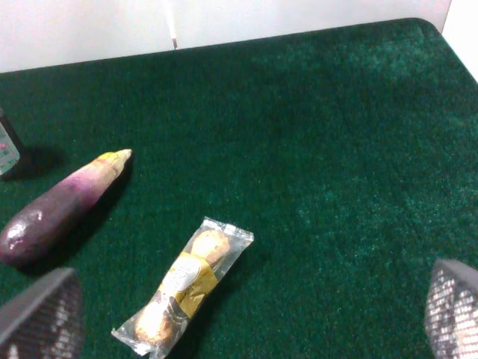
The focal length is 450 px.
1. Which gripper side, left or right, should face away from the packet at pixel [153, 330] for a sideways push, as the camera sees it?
Right
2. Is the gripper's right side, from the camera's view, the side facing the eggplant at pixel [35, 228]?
No
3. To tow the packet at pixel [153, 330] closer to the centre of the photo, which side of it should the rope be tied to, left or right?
Right
